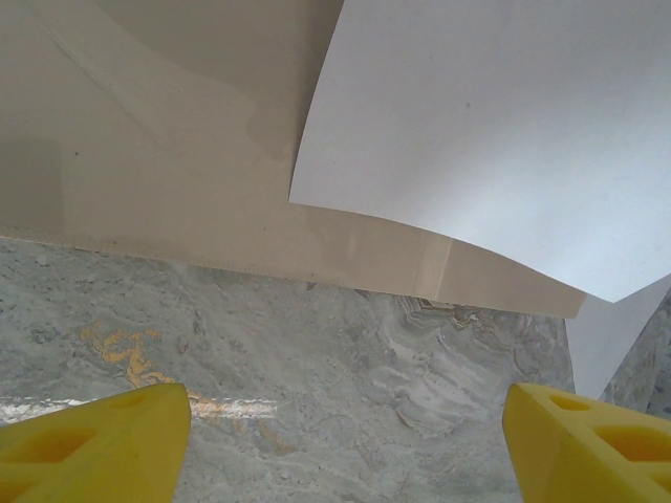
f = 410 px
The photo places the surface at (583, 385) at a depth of 455 mm.
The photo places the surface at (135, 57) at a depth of 136 mm.
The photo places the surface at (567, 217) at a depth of 199 mm.
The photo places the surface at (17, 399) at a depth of 136 mm.
